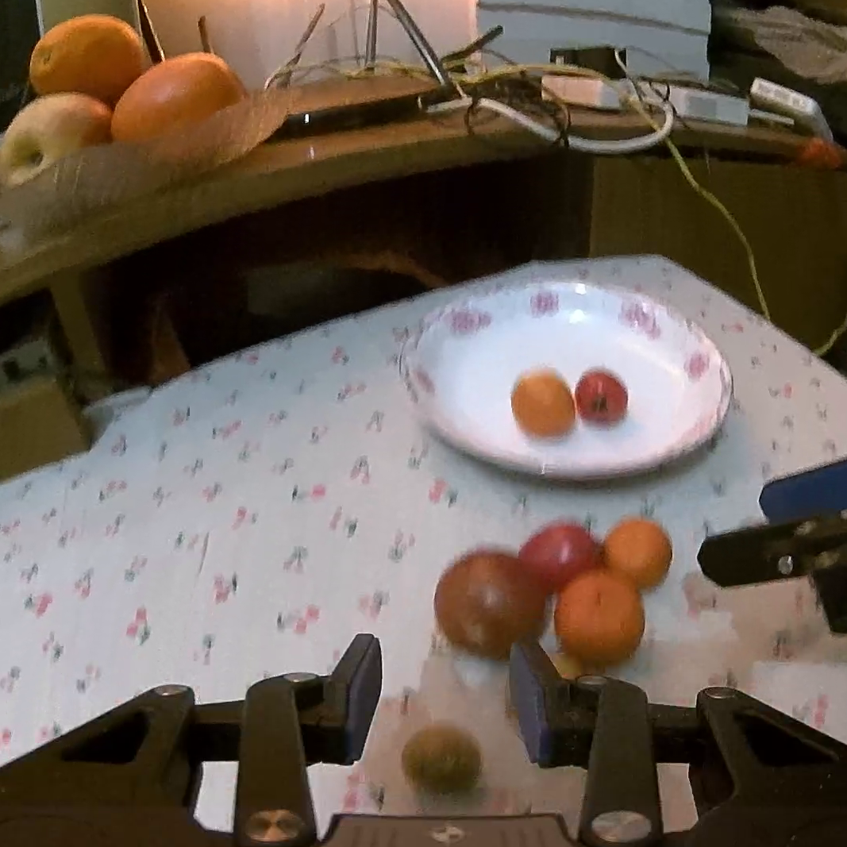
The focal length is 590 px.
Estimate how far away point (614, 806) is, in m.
0.064
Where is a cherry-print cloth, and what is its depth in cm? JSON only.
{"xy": [267, 511], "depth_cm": 29.2}
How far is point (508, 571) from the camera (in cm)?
21.6
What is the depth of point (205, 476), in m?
0.313
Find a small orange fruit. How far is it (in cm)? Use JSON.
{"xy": [637, 548], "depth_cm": 23.6}
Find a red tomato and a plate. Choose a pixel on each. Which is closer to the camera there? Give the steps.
Red tomato: at (602, 397), depth ≈ 29.5 cm
Plate: at (470, 350), depth ≈ 35.6 cm
Depths: 29.5 < 35.6
Answer: red tomato
